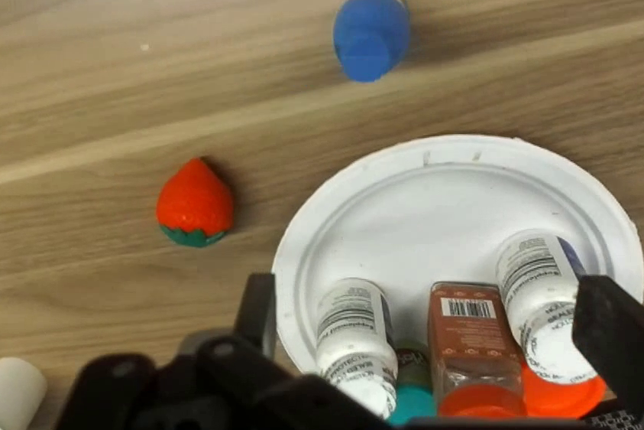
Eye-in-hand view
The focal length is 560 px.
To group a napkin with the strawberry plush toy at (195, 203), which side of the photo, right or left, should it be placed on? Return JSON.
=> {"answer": "left"}
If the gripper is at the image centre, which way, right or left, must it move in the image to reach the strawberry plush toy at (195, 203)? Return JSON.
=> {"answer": "left"}
